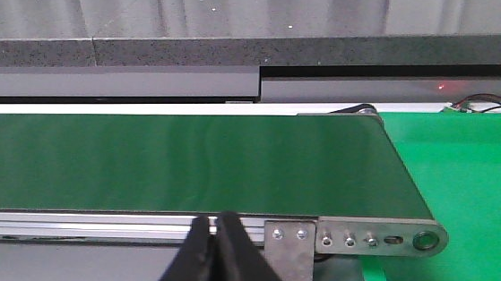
Q: How far is the bolted metal bracket at (289,239) laterally from where the fingertips are? Report lengths in mm. A rough figure will do. Number only. Count left as positive.
A: -47
Q: How far does the hand need to go straight ahead to be even with the bolted metal bracket at (289,239)? Report lengths in mm. A rough figure will do. Number only.
A: 151
